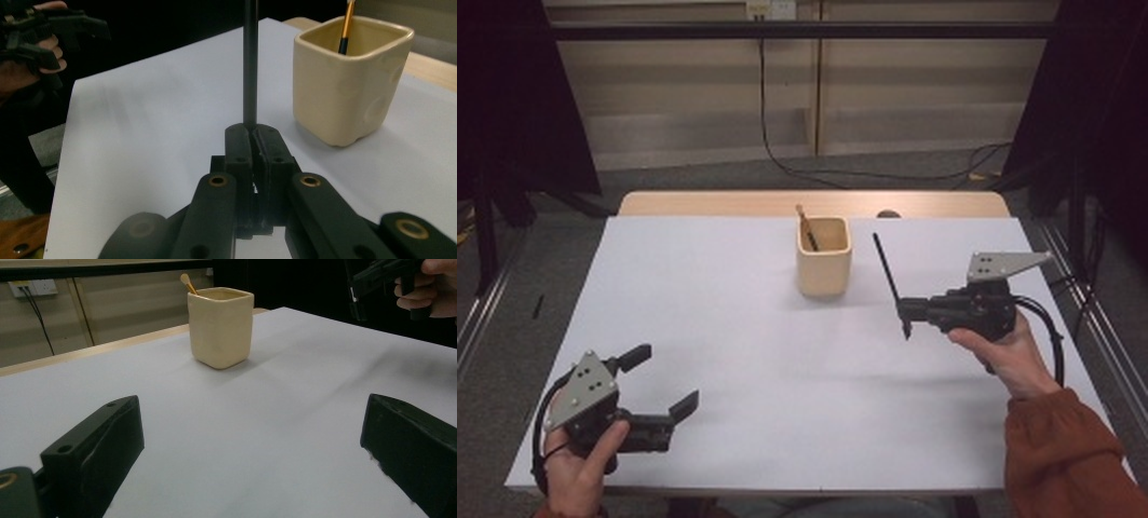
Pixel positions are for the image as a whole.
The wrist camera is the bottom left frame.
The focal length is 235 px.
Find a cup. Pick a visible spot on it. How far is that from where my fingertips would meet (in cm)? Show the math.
Where the fingertips would meet: pixel (248, 403), depth ≈ 11.4 cm
Cup: pixel (221, 326), depth ≈ 33.4 cm
Ahead = object depth - fingertip depth = 33.4 - 11.4 = 22.0 cm
Right of the fingertips ≈ -2.0 cm
Down from the fingertips ≈ -9.6 cm
Straight-line distance = √(ahead² + right² + down²) = √(22.0² + (-2.0)² + (-9.6)²) = 24.1 cm
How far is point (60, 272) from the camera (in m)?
0.879
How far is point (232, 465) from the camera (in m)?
0.225
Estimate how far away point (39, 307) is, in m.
1.134
